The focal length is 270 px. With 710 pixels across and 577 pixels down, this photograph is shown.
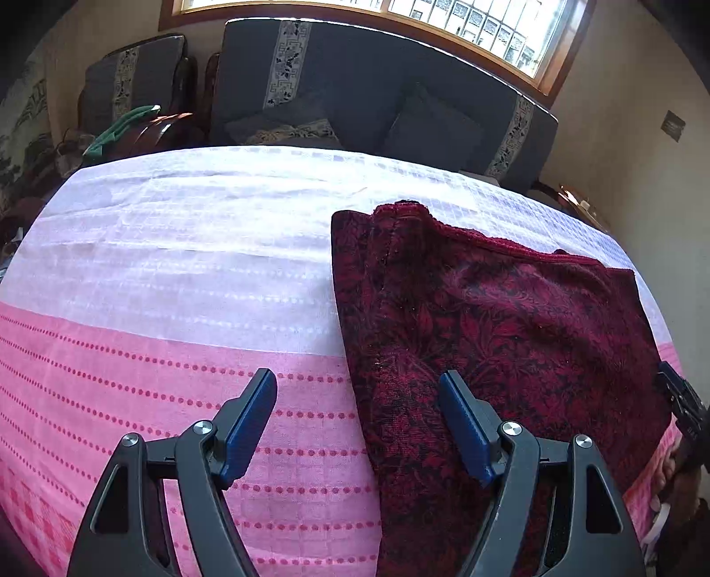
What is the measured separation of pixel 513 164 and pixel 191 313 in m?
1.40

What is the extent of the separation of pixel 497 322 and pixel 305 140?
2.970 ft

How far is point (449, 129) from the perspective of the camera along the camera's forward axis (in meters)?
0.83

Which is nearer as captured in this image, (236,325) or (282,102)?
(236,325)

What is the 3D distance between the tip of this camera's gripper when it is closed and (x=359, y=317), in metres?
0.03

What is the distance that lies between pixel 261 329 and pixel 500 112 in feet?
4.20

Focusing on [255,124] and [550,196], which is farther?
[550,196]

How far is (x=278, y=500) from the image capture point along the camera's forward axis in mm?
102

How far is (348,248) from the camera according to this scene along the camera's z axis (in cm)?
15.6

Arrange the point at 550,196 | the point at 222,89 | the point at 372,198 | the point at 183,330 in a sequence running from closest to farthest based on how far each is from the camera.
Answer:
the point at 183,330 < the point at 372,198 < the point at 222,89 < the point at 550,196

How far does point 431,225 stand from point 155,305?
7.08 inches

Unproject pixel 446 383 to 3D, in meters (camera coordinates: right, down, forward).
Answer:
(0.035, 0.033, 0.100)

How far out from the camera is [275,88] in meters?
0.75

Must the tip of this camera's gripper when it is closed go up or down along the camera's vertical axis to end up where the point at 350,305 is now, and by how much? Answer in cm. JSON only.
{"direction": "up", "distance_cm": 3.2}

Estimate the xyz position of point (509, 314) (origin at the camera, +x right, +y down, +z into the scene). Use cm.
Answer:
(8.4, 0.8, 13.4)

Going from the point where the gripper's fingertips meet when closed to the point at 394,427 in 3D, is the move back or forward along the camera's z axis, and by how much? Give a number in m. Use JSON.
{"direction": "back", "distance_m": 0.034}

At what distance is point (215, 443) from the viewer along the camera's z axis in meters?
0.07

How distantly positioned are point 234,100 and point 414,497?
1167 millimetres

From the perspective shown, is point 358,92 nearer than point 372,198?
No

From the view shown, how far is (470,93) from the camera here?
797 mm

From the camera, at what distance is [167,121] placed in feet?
1.69

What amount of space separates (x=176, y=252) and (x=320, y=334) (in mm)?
125

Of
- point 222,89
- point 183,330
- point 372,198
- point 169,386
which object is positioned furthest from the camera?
point 222,89

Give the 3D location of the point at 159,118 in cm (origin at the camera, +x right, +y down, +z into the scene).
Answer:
(-62.1, -57.4, 54.0)

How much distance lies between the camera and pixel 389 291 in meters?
0.13

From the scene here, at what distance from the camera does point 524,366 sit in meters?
0.12

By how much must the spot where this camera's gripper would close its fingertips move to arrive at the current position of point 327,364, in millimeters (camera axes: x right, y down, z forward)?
(-16, 2, 21)
